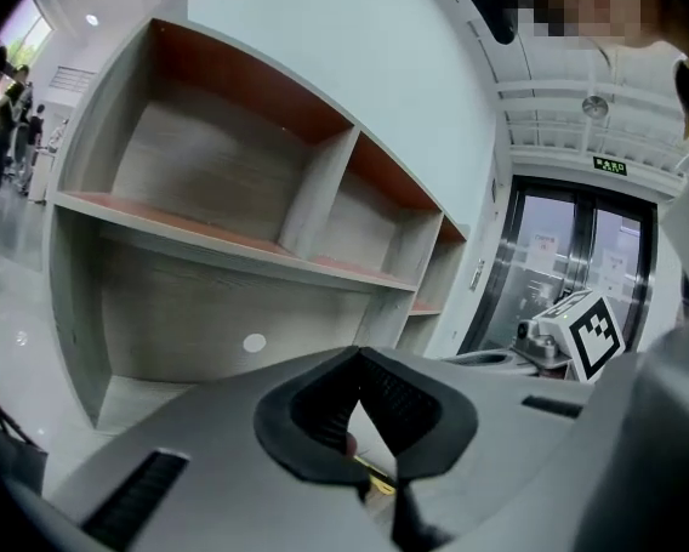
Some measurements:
Q: Guess how far the point at 413,197 is from the lens.
A: about 402 millimeters
Q: Between the point at 413,197 and the point at 313,336, what's the distance?
A: about 437 millimeters
Q: Could you estimate how far the point at 265,235 is from the camera?
A: about 329 millimeters
